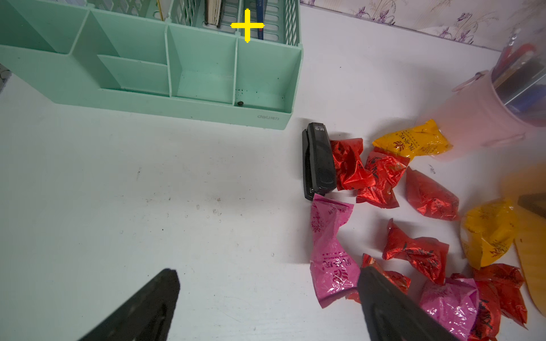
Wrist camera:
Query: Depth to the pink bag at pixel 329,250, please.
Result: about 0.206 m
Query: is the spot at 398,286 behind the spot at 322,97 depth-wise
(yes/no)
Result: no
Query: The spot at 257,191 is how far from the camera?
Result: about 0.270 m
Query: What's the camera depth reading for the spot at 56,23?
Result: about 0.219 m
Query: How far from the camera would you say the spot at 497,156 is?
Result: about 0.371 m
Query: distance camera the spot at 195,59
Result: about 0.258 m
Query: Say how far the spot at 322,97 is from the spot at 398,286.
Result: about 0.279 m
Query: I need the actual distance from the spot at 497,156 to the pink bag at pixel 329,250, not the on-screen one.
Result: about 0.426 m
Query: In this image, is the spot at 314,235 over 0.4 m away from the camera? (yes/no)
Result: no
